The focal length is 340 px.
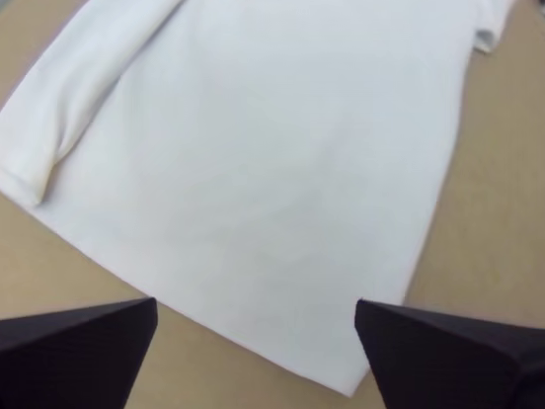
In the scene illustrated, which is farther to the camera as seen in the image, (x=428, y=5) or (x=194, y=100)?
(x=428, y=5)

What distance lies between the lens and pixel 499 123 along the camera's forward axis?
0.267m

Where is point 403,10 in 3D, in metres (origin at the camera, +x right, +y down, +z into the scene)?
(0.140, -0.207, 0.300)

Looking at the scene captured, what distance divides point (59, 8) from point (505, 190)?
1.667 feet

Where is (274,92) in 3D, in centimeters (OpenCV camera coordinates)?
(0.3, -9.0, 26.3)

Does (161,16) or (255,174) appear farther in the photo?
(161,16)

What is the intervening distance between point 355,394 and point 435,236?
0.423ft

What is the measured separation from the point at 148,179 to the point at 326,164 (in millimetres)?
131

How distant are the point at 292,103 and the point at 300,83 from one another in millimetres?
21

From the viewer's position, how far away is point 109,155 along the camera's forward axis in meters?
0.244

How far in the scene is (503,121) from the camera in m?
0.269

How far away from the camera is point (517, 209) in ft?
0.802

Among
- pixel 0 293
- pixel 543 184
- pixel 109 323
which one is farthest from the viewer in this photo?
pixel 543 184

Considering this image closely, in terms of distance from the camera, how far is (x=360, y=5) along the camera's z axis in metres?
0.298

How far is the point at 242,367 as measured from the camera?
20.7cm

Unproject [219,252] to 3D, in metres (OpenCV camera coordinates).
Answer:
(-0.036, 0.032, 0.228)

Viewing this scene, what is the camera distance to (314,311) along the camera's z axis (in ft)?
0.719

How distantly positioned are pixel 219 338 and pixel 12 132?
252 millimetres

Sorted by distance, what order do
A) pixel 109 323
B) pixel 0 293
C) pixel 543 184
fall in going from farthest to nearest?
pixel 543 184, pixel 0 293, pixel 109 323

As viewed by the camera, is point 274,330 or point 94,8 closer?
point 274,330

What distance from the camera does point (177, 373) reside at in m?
0.204

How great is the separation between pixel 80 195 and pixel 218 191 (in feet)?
0.364

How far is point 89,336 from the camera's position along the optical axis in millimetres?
64
